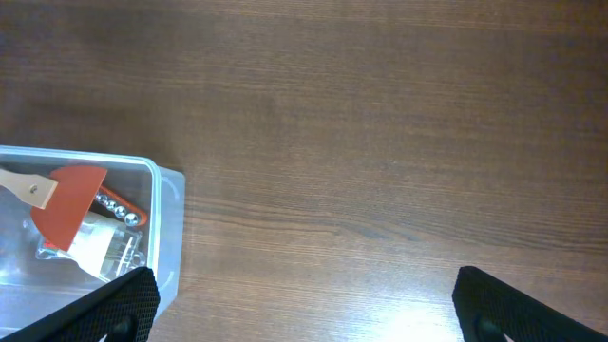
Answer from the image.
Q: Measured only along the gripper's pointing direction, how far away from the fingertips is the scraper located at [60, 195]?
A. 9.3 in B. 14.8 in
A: A.
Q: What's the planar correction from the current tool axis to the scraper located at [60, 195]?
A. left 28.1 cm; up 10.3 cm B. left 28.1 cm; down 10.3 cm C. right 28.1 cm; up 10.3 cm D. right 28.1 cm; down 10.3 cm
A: B.
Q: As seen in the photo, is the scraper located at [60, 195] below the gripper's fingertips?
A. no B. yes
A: A.
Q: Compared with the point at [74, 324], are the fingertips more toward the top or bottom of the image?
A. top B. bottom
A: A.
